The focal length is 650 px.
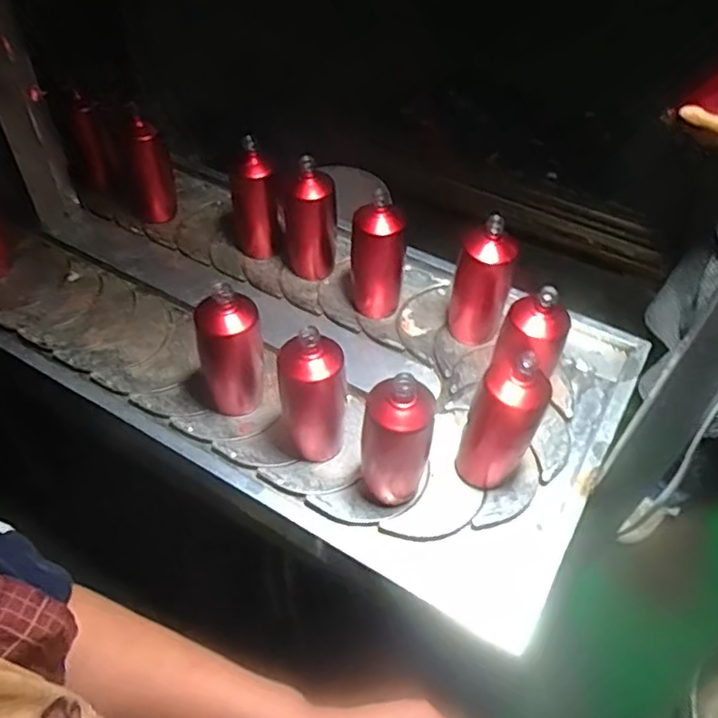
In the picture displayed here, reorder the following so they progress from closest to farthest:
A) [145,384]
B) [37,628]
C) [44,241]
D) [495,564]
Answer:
[37,628] → [495,564] → [145,384] → [44,241]

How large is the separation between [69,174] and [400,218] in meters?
0.714

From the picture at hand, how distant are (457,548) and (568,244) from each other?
1.508 metres

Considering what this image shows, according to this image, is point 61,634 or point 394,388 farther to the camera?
point 394,388

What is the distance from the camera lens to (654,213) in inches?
76.30

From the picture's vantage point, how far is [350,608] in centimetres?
133.6

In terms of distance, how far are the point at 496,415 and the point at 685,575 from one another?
4.351ft

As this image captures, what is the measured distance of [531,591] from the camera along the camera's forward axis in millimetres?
745

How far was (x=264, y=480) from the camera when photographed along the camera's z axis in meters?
0.838

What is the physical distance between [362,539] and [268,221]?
0.562 metres

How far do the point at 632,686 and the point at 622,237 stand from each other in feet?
4.255

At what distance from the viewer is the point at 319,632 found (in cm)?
134.4

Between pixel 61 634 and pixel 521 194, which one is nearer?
pixel 61 634

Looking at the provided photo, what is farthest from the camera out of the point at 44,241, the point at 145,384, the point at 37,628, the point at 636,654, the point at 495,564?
the point at 636,654

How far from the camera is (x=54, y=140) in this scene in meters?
1.189

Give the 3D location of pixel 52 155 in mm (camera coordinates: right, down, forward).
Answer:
(-572, -379, 1213)

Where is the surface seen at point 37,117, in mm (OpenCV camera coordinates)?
(-569, -428, 1155)

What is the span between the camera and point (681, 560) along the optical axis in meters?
1.752

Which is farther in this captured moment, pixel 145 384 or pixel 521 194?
pixel 521 194

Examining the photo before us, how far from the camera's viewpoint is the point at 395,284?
40.63 inches

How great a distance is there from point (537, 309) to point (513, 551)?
301 millimetres

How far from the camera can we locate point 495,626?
0.710 meters

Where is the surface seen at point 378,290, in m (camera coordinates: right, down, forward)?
(0.030, -0.108, 1.013)
